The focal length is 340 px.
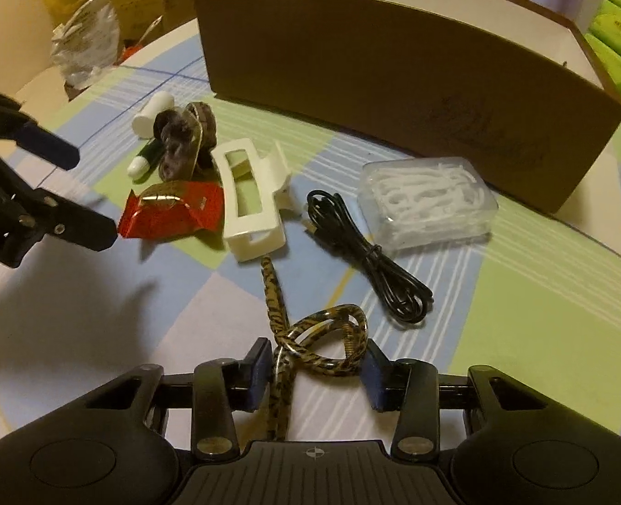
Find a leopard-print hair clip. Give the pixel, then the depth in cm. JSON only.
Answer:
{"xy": [329, 314], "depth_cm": 15.5}

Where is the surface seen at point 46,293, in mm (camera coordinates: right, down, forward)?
(-178, 25, 183)

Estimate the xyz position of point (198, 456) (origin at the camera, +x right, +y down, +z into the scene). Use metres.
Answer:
(-0.021, 0.038, 0.055)

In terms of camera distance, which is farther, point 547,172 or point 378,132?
point 378,132

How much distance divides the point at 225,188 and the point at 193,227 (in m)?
0.03

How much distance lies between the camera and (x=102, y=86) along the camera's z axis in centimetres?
33.7

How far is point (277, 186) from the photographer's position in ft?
0.65

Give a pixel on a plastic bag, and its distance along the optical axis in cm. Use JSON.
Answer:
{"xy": [86, 39], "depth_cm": 75.8}

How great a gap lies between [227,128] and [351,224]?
0.15 m

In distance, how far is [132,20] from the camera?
85.2 cm

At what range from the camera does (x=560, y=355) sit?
0.17 metres

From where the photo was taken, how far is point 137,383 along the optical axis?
0.08 metres

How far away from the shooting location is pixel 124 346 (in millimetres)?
168

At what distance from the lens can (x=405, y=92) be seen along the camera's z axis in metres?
0.22

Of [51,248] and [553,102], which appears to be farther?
[51,248]

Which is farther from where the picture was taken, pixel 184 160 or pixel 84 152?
pixel 84 152

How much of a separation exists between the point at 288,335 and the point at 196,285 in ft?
0.23

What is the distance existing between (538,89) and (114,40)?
1163 millimetres

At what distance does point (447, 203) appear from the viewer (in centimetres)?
20.0
